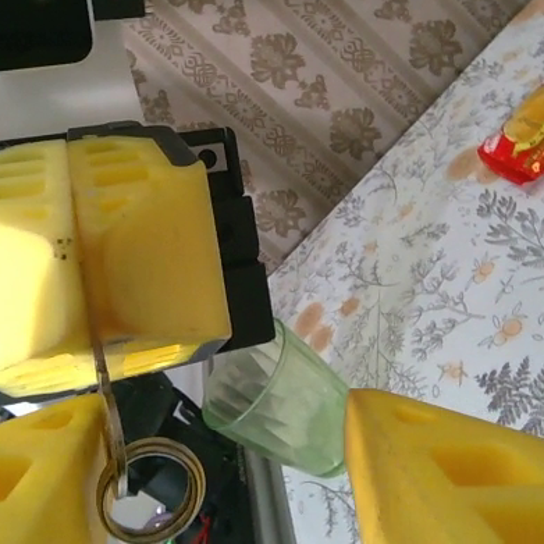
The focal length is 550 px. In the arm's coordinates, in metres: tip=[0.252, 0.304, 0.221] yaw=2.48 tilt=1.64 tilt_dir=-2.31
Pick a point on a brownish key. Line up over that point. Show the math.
Brownish key: pixel (103, 398)
Where the gripper would land: (232, 416)
Error right in the image ≈ -0.007 m
Error up in the image ≈ -0.006 m (measured parallel to the ground, though from here the point appears above the landing spot)
Image right, in the arm's axes = (cos(yaw), sin(yaw)) = (cos(2.48), sin(2.48)) = (-0.789, 0.614)
Image up, in the arm's axes = (-sin(yaw), cos(yaw)) = (-0.614, -0.789)
Move = error right × image right + error up × image up = -0.007 × (-0.789, 0.614) + (-0.006) × (-0.614, -0.789) = (0.009, 0.000) m
Target = tip + move = (0.252, 0.304) + (0.009, 0.000) = (0.261, 0.304) m
Distance to move = √(0.009² + 0.000²) = 0.009 m
Lined up to begin with (within 0.02 m)? 0.009 < 0.02, so yes
